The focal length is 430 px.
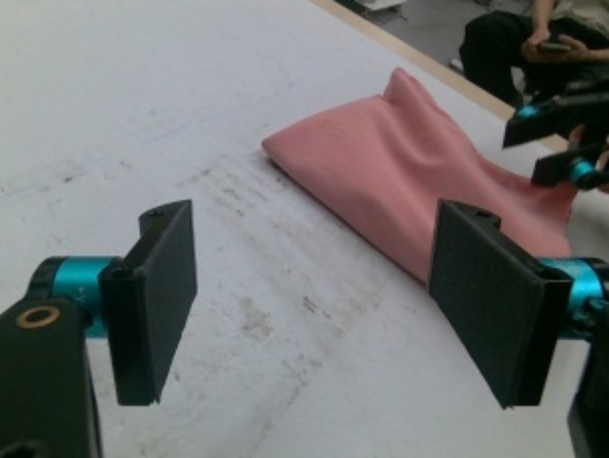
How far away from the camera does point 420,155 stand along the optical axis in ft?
0.975

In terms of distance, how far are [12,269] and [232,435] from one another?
0.369 feet

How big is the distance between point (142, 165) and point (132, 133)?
0.097 feet

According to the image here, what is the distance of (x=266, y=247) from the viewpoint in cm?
23.1

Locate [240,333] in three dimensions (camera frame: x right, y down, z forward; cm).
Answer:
(-2.9, 4.6, 19.0)

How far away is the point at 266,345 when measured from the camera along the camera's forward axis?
191mm

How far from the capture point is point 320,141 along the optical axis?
283mm

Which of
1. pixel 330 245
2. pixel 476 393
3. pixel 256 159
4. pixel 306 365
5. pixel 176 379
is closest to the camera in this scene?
pixel 176 379

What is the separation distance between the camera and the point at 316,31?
48.8cm

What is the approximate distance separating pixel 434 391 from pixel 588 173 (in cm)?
16.7

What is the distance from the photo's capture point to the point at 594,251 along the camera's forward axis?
1.166 ft

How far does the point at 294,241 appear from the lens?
242mm

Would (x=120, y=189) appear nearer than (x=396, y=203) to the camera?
Yes

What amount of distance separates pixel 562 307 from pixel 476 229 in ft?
0.080

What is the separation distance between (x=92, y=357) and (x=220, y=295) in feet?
0.199

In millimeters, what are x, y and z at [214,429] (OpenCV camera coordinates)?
(-34, 74, 159)

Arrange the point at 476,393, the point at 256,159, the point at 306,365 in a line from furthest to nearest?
the point at 256,159 → the point at 476,393 → the point at 306,365

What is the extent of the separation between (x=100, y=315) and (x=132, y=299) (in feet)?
0.038

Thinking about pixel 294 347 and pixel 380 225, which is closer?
pixel 294 347

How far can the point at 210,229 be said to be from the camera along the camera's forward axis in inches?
8.90

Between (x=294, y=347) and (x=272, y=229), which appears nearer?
(x=294, y=347)

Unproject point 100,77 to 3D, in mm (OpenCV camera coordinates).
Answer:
(-138, -103, 284)

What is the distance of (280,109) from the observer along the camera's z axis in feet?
1.112
